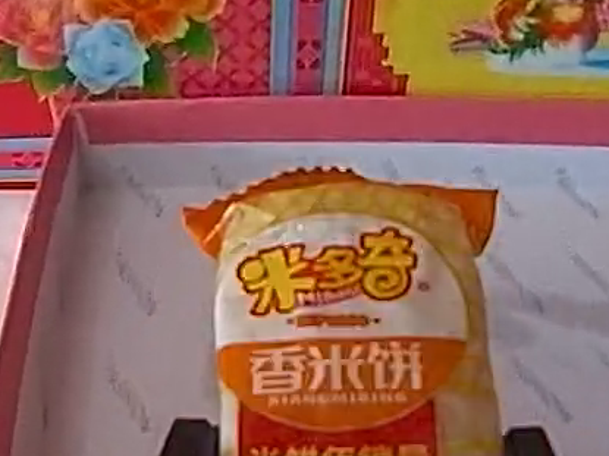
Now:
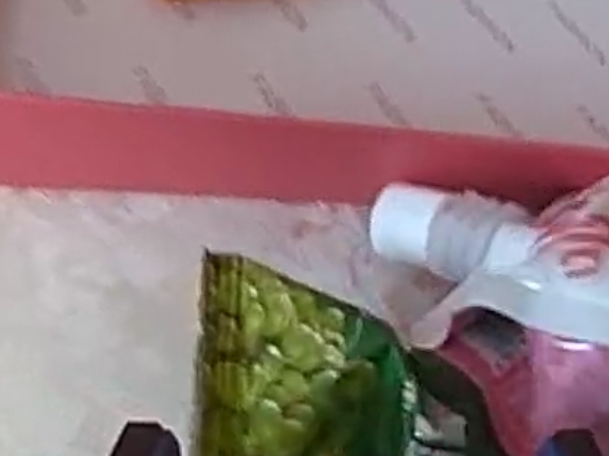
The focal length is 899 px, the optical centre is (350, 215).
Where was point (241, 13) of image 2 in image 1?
out of view
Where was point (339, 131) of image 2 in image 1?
out of view
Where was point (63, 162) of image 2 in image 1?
out of view
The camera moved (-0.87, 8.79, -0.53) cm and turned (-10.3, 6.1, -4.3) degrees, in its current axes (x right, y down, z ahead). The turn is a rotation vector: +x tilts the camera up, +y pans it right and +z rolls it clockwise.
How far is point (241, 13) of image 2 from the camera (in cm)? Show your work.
Match in image 1: out of view, so can't triangulate
Depth by eye ≈ 21.1 cm
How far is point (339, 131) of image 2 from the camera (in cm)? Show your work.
Match in image 1: out of view, so can't triangulate
Depth by eye ≈ 16.3 cm
